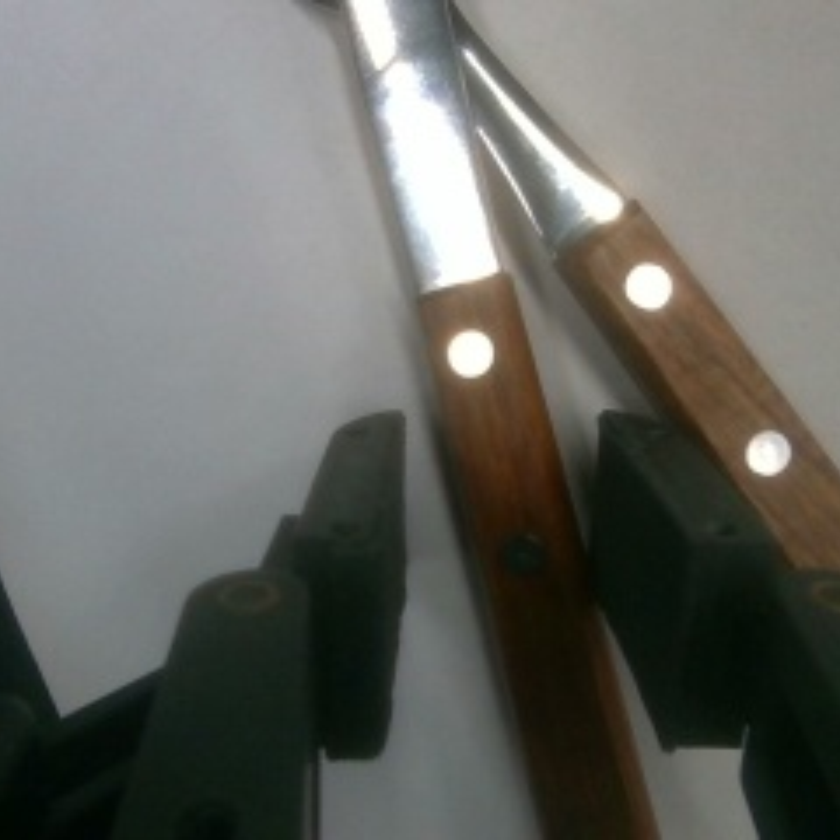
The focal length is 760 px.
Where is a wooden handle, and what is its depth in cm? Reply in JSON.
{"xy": [586, 778], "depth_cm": 10.0}
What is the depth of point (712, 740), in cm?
7.2
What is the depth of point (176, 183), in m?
0.113
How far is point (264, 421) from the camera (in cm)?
11.3
